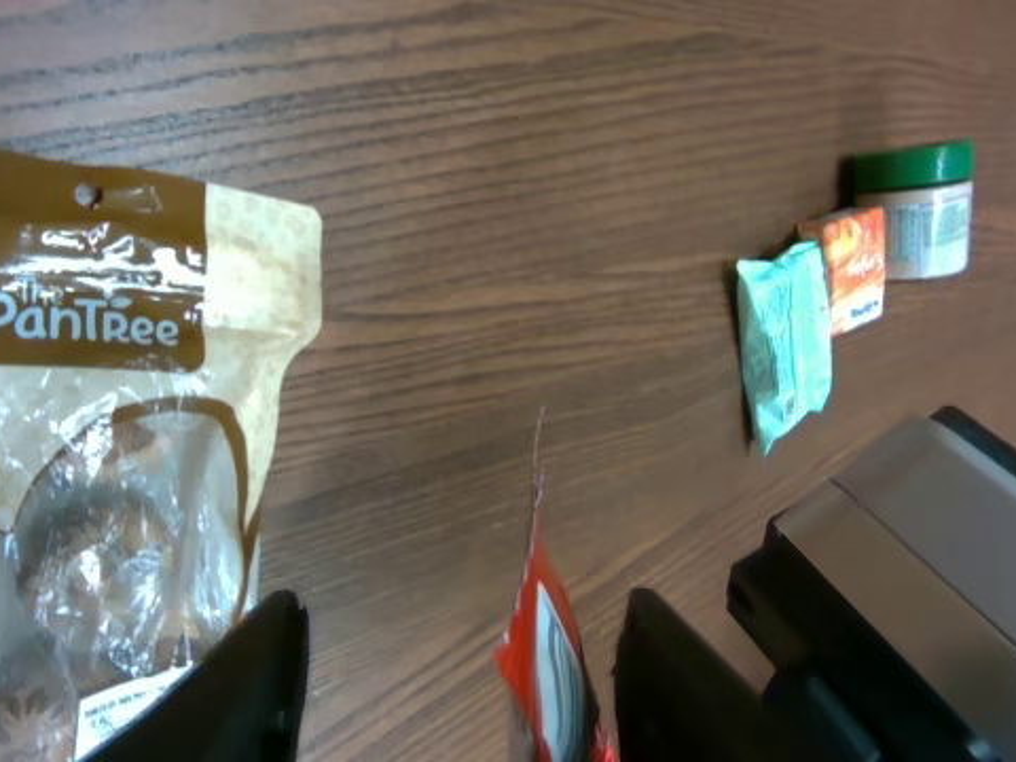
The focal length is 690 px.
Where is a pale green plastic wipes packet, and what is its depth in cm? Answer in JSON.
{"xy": [782, 286], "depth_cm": 40.9}
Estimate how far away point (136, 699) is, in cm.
22.1
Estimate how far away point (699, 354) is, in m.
0.406
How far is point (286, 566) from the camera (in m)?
0.276
